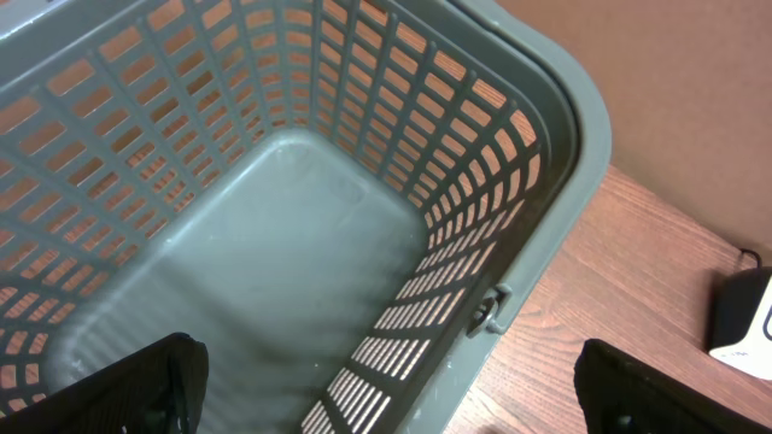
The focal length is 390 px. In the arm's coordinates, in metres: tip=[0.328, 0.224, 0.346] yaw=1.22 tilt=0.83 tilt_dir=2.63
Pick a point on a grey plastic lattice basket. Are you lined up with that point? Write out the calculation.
Grey plastic lattice basket: pixel (302, 170)
Where the gripper would land if lowered straight down: (328, 362)
Gap right in the image: about -0.046 m
Gap up in the image: about 0.215 m
Image right, in the arm's axes = (cos(yaw), sin(yaw)) = (cos(1.22), sin(1.22)) = (0.344, 0.939)
Image up, in the arm's axes = (-sin(yaw), cos(yaw)) = (-0.939, 0.344)
Move = gap right * image right + gap up * image up = -0.046 * (0.344, 0.939) + 0.215 * (-0.939, 0.344) = (-0.218, 0.031) m
Goal = tip + move = (0.328, 0.224) + (-0.218, 0.031) = (0.110, 0.255) m
Length of the move = sqrt((-0.218)^2 + 0.031^2) = 0.220 m
Lined up (within 0.02 m)? 0.220 >= 0.02, so no
